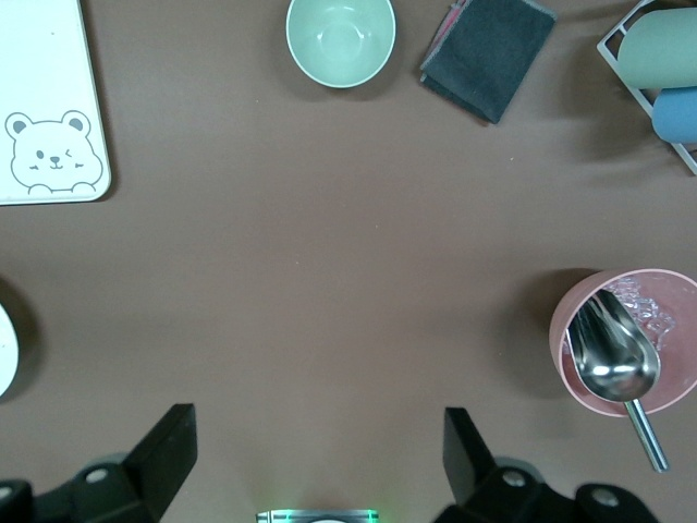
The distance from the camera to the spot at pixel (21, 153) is 52.8 centimetres.
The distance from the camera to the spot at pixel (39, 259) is 56.5 centimetres.
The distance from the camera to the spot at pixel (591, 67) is 51.9 centimetres.
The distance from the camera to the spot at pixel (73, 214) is 55.1 centimetres.
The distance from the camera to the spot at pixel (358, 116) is 52.8 centimetres.
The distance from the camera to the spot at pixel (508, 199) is 55.6 centimetres.
